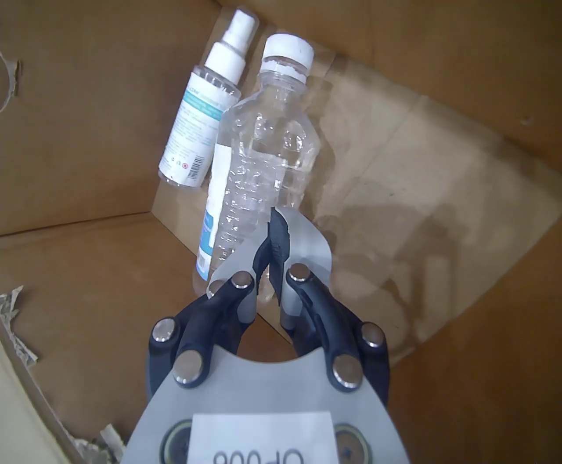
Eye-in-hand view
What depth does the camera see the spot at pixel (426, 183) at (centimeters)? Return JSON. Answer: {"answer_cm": 15.1}
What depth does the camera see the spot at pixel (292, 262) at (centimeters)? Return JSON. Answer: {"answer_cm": 9.4}
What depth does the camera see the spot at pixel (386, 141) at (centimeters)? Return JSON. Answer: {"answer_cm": 15.6}
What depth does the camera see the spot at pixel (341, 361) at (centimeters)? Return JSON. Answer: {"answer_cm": 5.8}
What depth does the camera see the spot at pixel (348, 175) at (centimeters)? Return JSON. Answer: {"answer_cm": 17.4}
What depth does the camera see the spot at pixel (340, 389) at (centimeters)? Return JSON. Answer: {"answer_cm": 5.5}
